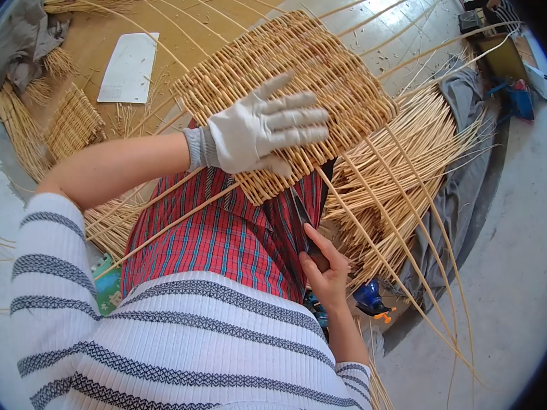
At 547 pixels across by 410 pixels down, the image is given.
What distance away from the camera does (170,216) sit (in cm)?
33.8

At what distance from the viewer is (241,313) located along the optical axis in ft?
0.659

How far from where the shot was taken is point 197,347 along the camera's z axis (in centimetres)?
14.3

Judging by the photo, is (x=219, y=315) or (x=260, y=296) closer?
(x=219, y=315)

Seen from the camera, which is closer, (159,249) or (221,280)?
(221,280)

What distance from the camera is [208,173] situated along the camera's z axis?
0.337 m

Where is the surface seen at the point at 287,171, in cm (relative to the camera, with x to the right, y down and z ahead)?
(1.9, -4.5, 28.4)

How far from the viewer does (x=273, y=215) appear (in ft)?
1.179

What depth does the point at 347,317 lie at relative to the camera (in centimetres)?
33.2

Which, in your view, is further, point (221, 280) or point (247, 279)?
point (247, 279)

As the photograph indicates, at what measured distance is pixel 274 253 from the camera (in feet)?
1.191

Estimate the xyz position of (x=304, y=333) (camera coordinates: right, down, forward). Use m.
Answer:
(0.042, 0.159, 0.226)

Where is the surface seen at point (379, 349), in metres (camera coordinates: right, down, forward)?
(0.719, 0.936, 1.010)

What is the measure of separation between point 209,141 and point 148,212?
0.664 feet

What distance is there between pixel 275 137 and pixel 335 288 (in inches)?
9.84

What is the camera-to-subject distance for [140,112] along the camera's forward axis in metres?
0.640

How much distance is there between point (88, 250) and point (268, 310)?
2.957ft

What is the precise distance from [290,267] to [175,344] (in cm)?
27.9

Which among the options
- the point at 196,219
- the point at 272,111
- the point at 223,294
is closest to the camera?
the point at 223,294

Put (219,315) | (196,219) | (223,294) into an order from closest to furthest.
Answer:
(219,315)
(223,294)
(196,219)

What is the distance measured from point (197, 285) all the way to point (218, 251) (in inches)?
5.03

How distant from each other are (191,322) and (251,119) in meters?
0.238

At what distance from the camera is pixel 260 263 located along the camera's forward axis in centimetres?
34.0
